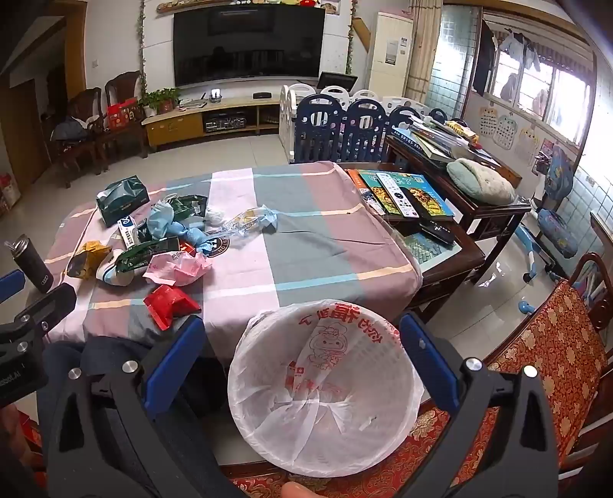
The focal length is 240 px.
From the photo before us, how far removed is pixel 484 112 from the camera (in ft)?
7.758

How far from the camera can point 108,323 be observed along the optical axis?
31.3 centimetres

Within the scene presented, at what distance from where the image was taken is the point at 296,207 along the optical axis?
0.589 metres

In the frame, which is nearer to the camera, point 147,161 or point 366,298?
point 366,298

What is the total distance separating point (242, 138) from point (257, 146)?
11.91 inches

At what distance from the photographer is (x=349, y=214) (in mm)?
581

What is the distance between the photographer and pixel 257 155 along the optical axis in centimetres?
195.8

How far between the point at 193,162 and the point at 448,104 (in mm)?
2895

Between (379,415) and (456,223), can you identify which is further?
(456,223)

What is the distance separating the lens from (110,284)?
13.74 inches

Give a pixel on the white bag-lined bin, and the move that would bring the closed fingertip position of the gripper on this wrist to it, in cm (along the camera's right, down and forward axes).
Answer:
(326,387), offset (4.8, 27.0, 32.5)

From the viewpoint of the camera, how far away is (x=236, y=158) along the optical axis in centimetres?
190.4

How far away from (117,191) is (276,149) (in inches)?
69.51

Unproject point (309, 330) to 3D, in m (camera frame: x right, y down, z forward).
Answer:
(0.010, 0.146, 0.402)

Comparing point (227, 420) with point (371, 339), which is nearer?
point (371, 339)

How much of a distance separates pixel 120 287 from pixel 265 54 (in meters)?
2.731

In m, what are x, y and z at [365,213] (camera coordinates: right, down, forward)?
(0.153, -0.087, 0.570)

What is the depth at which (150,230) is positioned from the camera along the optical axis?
1.266ft
